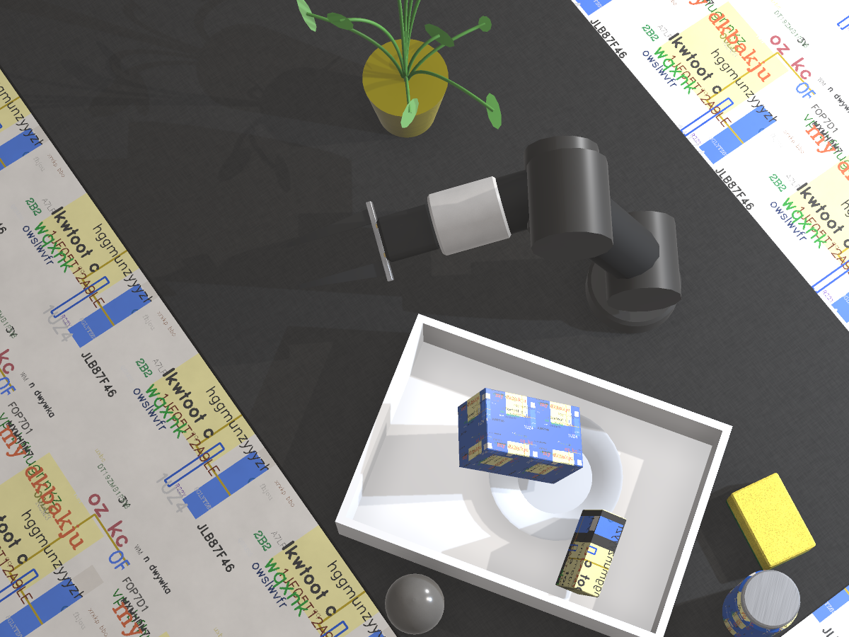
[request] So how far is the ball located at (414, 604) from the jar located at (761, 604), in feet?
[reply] 1.2
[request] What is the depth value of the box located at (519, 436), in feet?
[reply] 5.8
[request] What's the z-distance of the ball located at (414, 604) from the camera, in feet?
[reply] 5.7
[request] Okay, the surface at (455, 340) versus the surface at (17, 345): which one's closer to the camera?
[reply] surface at (455, 340)
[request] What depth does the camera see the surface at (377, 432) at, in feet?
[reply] 5.9
